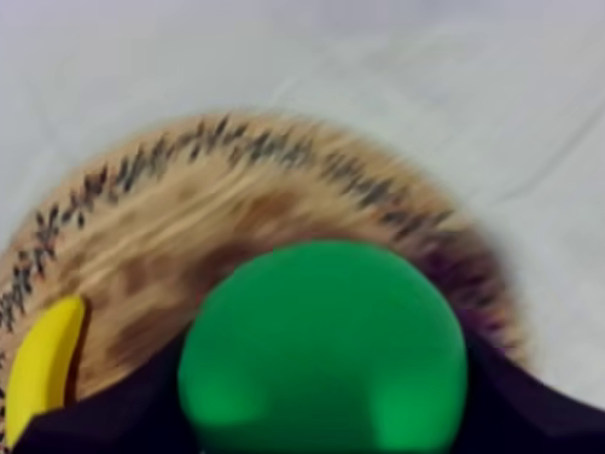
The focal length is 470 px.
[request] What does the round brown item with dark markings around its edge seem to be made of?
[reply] It seems to be made of wood.
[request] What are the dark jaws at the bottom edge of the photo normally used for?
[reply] They are normally used for gripping and holding objects.
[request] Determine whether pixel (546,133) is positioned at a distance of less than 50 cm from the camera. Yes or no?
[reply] Yes.
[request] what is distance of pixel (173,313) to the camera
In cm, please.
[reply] 22.7 cm.
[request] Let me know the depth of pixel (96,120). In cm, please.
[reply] 26.1 cm.
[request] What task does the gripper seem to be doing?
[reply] Holding a green object
